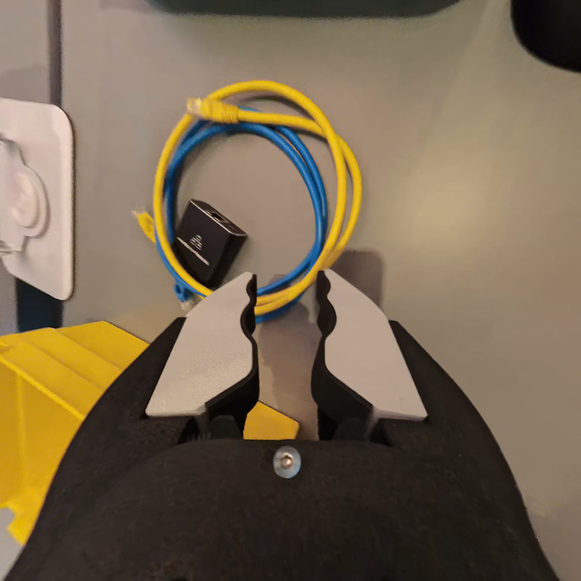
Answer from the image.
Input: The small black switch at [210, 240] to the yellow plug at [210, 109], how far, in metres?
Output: Around 0.093 m.
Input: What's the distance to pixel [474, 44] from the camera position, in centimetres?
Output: Approximately 13.6 cm.
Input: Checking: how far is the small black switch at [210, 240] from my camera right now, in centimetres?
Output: 19.8 cm or so.
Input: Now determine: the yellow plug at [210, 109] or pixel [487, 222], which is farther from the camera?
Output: That would be the yellow plug at [210, 109].
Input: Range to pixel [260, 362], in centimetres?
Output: Estimated at 22.6 cm.
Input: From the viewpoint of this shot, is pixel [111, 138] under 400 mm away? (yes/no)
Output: Yes.
